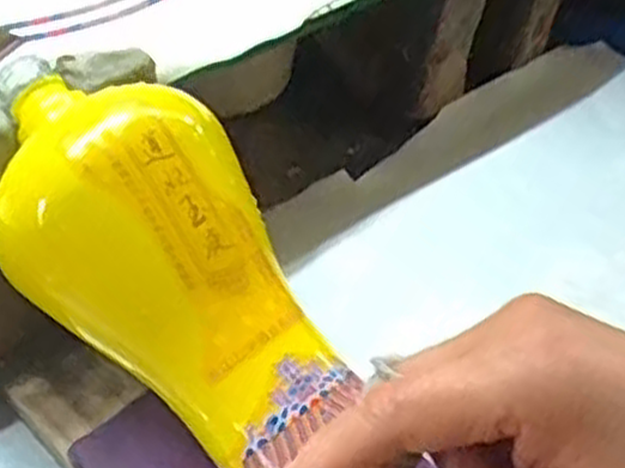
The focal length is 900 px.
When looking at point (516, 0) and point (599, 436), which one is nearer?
point (599, 436)

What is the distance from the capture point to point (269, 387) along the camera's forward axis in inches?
12.78

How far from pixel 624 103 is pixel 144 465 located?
1.507ft

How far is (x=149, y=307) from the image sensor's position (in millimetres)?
333

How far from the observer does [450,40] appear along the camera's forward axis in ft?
1.954

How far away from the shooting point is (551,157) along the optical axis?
24.93 inches

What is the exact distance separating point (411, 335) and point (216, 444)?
290 millimetres

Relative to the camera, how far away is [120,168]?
1.054 feet

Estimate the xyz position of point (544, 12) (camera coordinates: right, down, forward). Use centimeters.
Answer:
(16.2, -15.5, 65.1)

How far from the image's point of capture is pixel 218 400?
1.097 ft

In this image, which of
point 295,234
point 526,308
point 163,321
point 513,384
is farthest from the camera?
point 295,234

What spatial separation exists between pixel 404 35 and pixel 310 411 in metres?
0.332

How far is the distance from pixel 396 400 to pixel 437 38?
1.276 feet

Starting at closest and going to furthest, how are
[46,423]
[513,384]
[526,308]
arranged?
[513,384] → [526,308] → [46,423]

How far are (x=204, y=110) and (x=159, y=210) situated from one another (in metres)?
0.060

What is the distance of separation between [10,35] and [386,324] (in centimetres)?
30.3

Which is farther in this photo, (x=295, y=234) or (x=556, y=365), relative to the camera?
(x=295, y=234)

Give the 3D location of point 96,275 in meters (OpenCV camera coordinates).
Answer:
(-0.082, 0.016, 0.337)

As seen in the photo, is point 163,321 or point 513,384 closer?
point 513,384

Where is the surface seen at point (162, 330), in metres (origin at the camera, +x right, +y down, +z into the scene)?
(-0.056, 0.036, 0.335)

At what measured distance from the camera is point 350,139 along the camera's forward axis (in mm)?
615

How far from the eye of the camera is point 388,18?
0.581 meters

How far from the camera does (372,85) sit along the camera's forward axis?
0.609 m
